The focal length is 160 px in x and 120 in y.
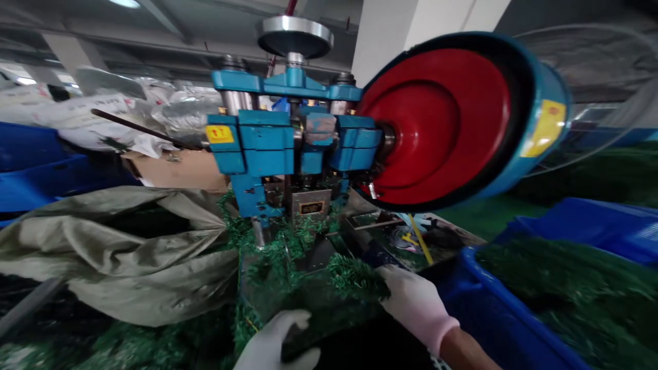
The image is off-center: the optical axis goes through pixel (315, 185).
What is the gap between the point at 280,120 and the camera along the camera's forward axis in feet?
0.648

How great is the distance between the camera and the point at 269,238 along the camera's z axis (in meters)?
0.486

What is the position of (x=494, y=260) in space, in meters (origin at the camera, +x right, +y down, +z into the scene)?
(0.455, 0.255, 0.410)

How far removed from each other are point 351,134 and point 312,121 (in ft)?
0.192

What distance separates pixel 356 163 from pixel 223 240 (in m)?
0.639

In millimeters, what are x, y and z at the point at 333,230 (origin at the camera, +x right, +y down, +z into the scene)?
(62, 211, 562)

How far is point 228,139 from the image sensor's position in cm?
16.8

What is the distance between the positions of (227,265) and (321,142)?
0.784 meters

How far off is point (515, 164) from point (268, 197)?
0.336m

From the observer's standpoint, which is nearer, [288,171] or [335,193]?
[288,171]

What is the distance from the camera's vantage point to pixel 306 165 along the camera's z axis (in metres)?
0.253

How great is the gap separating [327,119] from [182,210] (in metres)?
0.710

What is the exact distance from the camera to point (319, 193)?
28.1cm

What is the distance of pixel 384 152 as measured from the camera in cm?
26.4

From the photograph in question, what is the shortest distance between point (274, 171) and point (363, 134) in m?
0.136

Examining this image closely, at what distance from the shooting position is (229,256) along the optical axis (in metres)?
0.641

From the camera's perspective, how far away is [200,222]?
61.6cm

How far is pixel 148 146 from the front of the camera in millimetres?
891

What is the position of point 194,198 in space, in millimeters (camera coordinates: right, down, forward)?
(-552, 80, 734)
